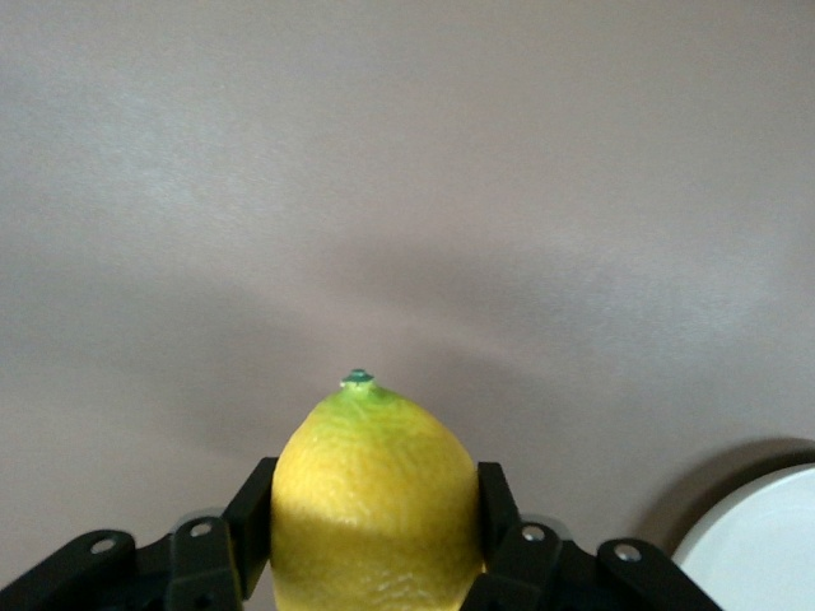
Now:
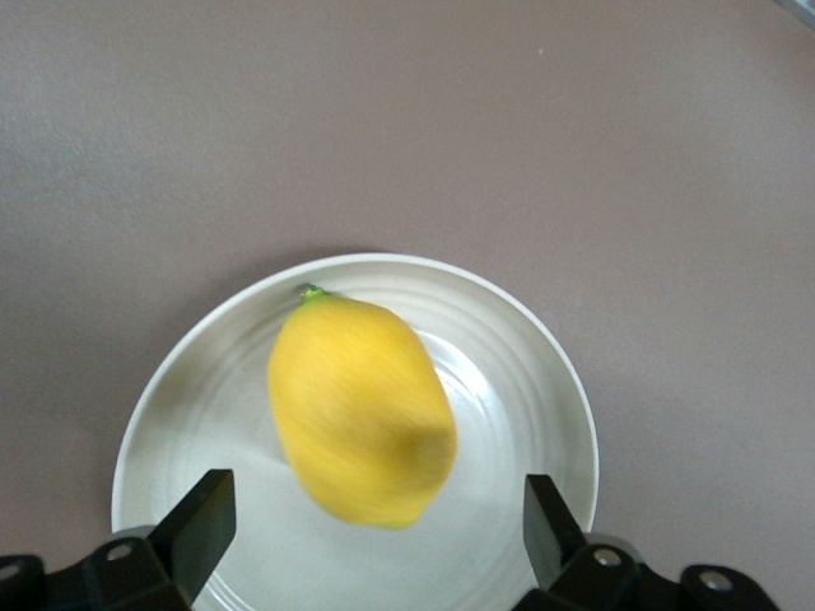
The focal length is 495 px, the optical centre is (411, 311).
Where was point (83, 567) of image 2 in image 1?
on the gripper
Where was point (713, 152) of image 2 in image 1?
out of view
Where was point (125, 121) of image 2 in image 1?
[626, 380]
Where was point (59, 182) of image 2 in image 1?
[586, 427]
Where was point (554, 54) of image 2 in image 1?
out of view
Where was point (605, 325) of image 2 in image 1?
out of view
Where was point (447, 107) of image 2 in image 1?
out of view
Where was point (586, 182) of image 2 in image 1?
out of view
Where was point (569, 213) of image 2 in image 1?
out of view
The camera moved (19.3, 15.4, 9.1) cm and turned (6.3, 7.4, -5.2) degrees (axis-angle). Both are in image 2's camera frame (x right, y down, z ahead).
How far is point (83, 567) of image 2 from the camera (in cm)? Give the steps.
In image 1: it moves with the camera, so can't triangulate
Depth ≈ 10.6 cm
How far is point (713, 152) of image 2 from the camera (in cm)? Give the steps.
In image 1: out of view, so can't triangulate
Depth ≈ 25.1 cm
